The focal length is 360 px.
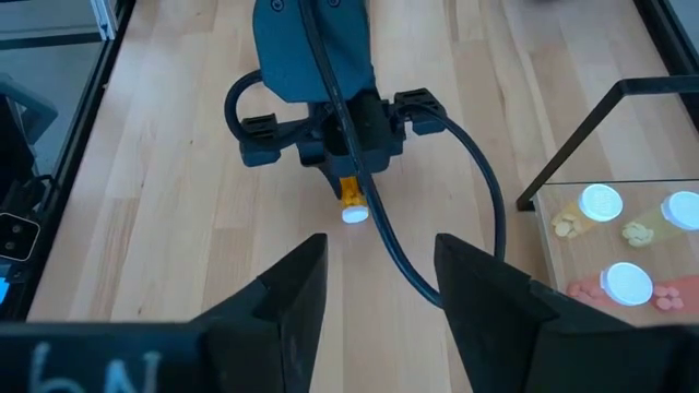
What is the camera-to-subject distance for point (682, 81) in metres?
0.201

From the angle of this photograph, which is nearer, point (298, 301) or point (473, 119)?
point (298, 301)

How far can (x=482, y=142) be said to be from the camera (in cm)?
39.7

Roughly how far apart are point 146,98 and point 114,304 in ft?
0.886

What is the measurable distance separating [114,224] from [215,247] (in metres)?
0.129

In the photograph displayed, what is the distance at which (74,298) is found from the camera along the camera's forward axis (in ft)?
1.196

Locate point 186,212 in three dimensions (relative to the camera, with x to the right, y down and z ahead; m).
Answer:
(-0.179, 0.019, 0.395)

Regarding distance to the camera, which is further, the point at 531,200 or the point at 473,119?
the point at 473,119

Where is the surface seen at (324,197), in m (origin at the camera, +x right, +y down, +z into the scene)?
(-0.023, 0.002, 0.386)

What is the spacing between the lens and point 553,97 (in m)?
0.414

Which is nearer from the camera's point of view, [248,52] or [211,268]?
[211,268]

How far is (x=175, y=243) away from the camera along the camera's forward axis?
1.245 ft

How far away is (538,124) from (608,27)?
0.187 meters

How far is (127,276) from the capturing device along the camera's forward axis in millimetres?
369

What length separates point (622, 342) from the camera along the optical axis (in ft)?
0.144

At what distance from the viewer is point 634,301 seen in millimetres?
219

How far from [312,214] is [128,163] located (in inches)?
9.65
